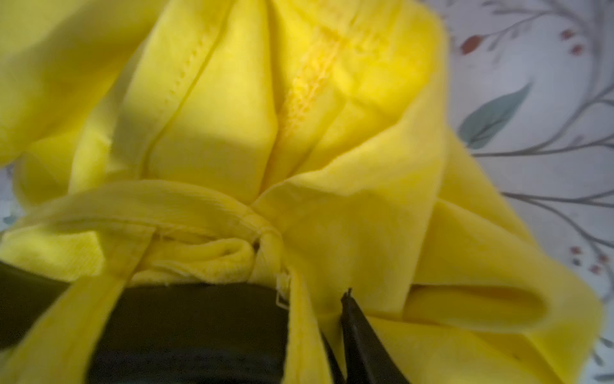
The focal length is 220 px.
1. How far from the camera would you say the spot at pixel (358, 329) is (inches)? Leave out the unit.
2.9
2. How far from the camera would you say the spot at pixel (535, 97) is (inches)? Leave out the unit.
3.6
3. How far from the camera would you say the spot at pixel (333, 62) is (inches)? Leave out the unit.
2.9
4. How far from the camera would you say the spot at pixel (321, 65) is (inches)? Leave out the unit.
2.9
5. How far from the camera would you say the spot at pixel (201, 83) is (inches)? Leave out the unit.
3.0
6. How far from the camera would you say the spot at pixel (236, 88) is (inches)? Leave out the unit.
3.0
